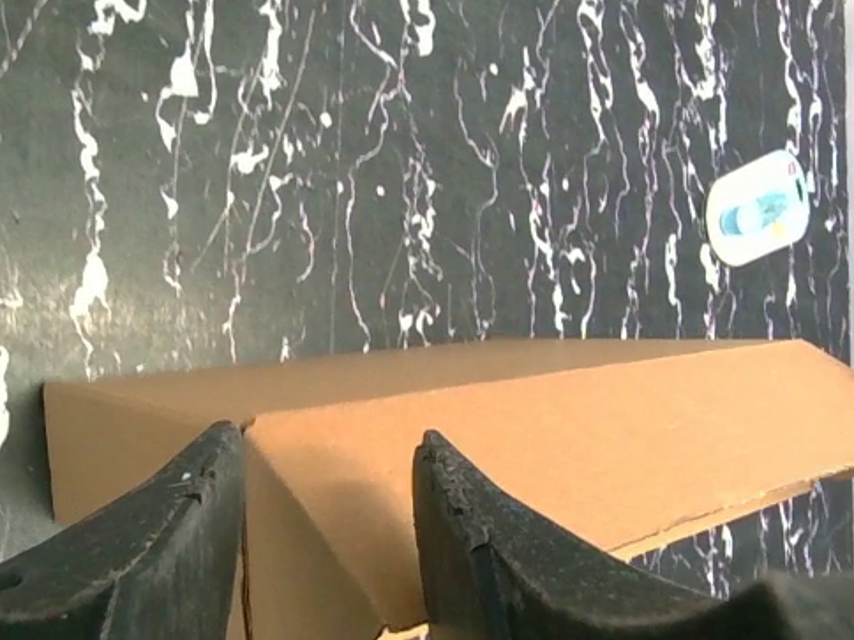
| distance from fingertips to the cardboard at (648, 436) | 4.9 inches |
